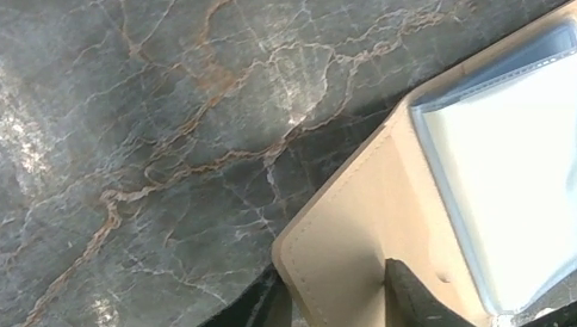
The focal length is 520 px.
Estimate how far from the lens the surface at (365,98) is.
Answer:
169 millimetres
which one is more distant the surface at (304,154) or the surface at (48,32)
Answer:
the surface at (304,154)
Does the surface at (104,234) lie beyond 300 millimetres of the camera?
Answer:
no
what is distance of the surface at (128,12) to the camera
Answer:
145 millimetres
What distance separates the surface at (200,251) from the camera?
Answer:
166 millimetres
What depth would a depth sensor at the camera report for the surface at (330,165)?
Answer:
171 millimetres
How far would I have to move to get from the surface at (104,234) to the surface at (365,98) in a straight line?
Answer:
90 millimetres
